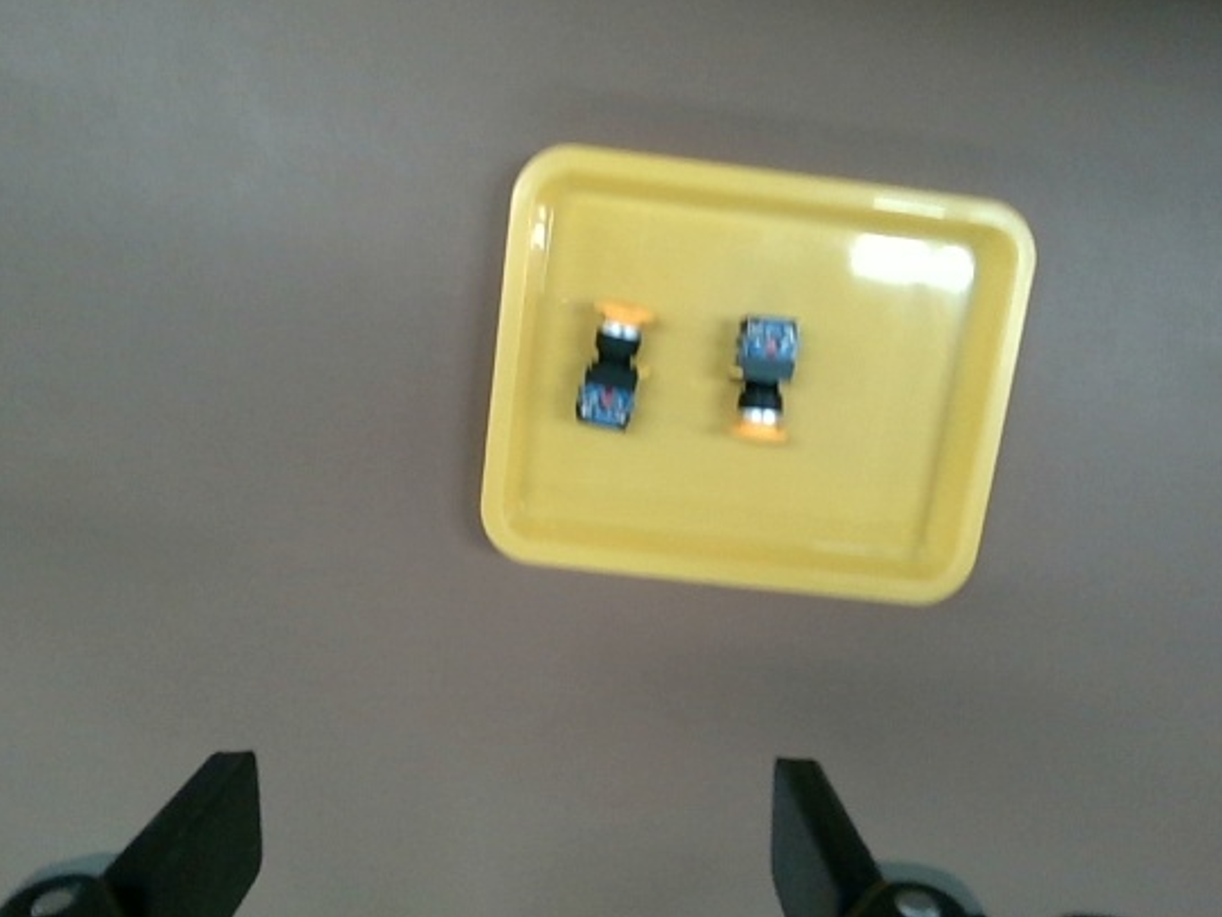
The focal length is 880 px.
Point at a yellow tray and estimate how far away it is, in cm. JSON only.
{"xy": [904, 285], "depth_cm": 57.8}
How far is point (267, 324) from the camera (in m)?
0.574
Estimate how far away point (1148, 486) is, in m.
0.605
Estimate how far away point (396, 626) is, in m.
0.611
